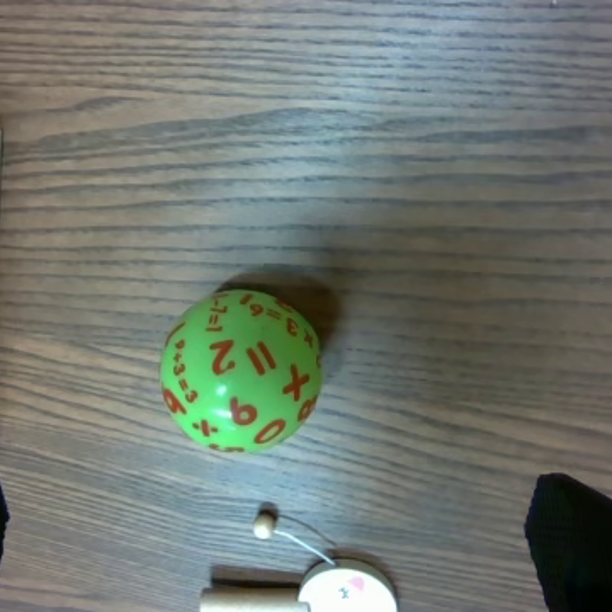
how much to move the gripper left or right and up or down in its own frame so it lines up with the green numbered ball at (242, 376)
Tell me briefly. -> You'd move 0.6 cm left and 3.3 cm down.
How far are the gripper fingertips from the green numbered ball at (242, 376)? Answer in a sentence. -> From the end effector fingertips to the green numbered ball at (242, 376) it is 10.0 cm.
